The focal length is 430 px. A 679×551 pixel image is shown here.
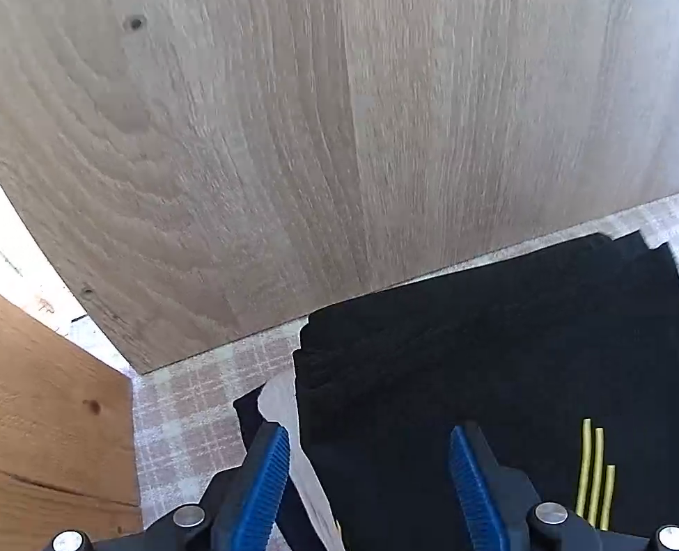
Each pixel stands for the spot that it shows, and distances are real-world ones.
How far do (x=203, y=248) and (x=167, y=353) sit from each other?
92mm

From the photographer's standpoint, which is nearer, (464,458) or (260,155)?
(464,458)

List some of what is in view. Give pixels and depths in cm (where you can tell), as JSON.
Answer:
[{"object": "checked tablecloth", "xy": [189, 418], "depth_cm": 26.3}, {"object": "tall light-wood panel", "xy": [307, 91], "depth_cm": 20.4}, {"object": "folded black shirt", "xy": [517, 376]}]

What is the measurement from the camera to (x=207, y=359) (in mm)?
293

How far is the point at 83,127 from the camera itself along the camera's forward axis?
0.577 ft

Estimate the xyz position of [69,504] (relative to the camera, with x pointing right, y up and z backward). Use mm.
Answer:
(-151, -119, -175)

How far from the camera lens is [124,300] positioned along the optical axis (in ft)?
0.836

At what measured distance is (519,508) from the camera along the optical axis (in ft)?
0.231

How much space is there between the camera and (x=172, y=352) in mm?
291

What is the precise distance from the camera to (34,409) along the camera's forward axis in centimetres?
18.5

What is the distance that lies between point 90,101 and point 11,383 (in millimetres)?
149

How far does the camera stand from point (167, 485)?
234 mm

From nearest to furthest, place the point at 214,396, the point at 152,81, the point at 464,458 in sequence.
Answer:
the point at 464,458 < the point at 152,81 < the point at 214,396

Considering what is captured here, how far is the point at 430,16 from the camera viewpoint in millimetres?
189

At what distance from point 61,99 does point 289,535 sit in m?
0.256

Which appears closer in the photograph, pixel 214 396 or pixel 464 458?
pixel 464 458

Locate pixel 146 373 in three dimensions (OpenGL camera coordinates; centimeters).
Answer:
(-14.2, -6.8, -28.6)

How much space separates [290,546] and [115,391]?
0.161 metres
